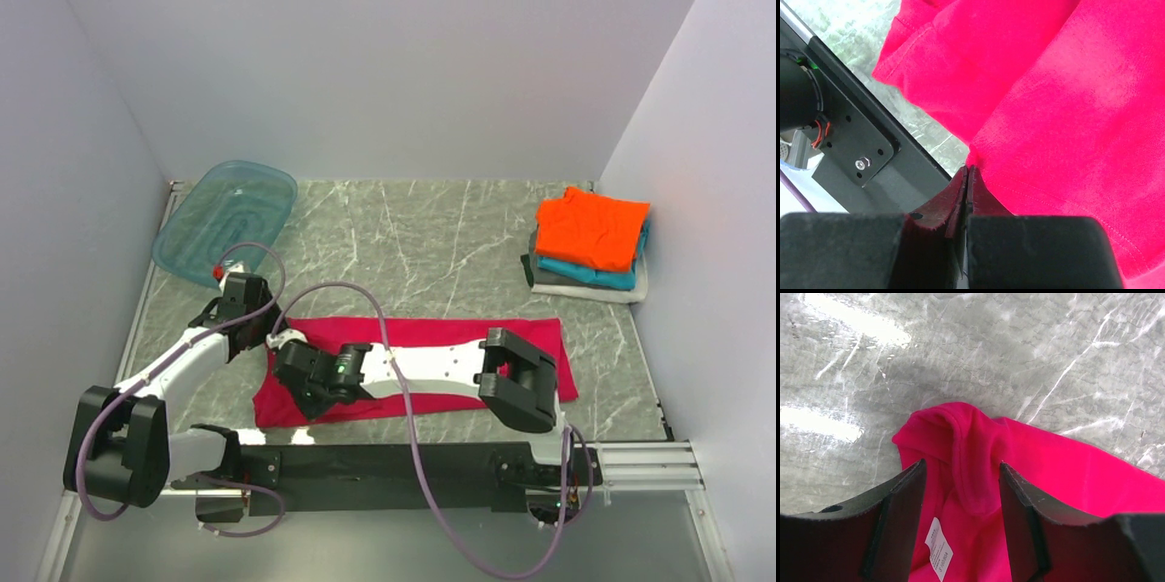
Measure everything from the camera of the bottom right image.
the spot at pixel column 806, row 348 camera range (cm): 13.7
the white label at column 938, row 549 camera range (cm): 17.3
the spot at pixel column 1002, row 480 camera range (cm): 14.0
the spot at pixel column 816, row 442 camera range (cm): 15.3
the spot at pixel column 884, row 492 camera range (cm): 9.4
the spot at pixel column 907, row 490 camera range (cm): 10.9
